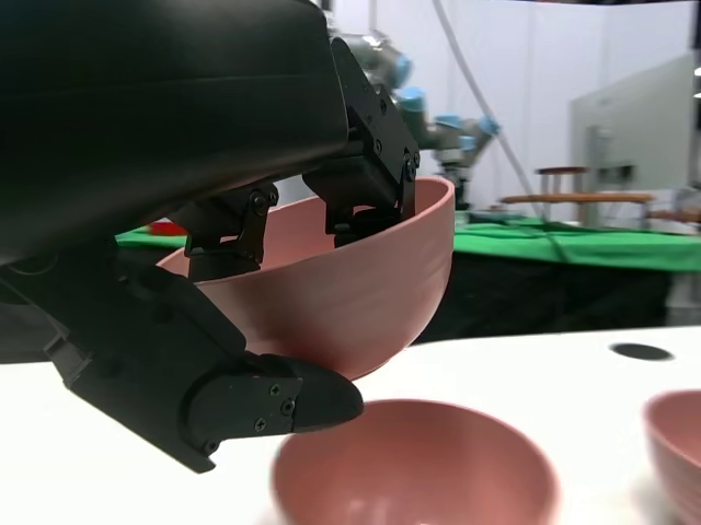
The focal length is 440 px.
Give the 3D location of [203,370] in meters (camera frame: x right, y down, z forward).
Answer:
(-0.033, 0.023, 0.093)

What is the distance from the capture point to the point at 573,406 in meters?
0.37

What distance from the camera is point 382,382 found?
1.400 feet

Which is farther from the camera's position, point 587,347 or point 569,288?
point 569,288

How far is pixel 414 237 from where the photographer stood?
0.436 ft

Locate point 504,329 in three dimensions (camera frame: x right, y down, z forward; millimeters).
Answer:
(300, 137, 881)

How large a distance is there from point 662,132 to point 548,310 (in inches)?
32.28

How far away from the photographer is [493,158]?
2191 mm

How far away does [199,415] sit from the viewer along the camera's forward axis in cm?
9.3

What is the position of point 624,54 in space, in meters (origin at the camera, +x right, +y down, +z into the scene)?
(1.392, -1.084, 2.230)

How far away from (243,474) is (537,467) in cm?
18.0

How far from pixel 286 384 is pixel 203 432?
2.2 cm

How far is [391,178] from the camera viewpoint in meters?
0.14

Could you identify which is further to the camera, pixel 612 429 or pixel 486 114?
pixel 486 114

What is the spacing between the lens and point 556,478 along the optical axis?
0.589 feet

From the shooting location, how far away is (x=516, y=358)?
49.1 centimetres

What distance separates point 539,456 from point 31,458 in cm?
32.6

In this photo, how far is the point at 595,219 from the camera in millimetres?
1367

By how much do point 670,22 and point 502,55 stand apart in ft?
2.95

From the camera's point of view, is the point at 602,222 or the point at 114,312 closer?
the point at 114,312

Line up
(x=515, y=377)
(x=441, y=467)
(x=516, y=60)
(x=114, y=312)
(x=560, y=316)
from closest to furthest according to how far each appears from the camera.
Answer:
(x=114, y=312)
(x=441, y=467)
(x=515, y=377)
(x=560, y=316)
(x=516, y=60)

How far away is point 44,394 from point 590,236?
103.0 centimetres

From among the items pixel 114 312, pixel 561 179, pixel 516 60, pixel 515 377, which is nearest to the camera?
pixel 114 312
